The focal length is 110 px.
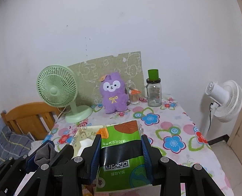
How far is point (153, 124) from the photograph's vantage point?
1.459 ft

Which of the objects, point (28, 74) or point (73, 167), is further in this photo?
point (28, 74)

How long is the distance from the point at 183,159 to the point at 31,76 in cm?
98.3

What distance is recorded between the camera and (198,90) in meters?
0.675

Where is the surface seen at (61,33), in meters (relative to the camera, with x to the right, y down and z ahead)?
(-0.359, -0.404, 0.541)

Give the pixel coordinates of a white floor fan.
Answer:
[223,101]

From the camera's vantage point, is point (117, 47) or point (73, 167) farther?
point (117, 47)

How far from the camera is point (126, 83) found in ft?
2.216

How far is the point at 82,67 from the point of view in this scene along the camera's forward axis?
636mm

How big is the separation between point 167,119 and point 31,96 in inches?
37.34

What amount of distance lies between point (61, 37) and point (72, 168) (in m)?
0.726

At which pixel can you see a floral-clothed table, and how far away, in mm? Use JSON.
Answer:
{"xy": [177, 130], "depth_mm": 382}

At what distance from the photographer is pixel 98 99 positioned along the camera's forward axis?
28.31 inches

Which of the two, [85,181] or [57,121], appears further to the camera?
[57,121]

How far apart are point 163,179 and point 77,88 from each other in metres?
0.500

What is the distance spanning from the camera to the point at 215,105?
1.771 feet

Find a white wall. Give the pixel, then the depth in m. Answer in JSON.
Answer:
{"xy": [122, 20], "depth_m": 0.524}

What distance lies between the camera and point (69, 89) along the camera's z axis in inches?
18.31

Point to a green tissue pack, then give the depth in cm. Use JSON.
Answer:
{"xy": [122, 153], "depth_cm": 9.2}

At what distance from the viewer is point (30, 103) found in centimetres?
70.8

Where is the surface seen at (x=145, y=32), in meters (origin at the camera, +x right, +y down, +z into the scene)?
(0.136, -0.372, 0.551)
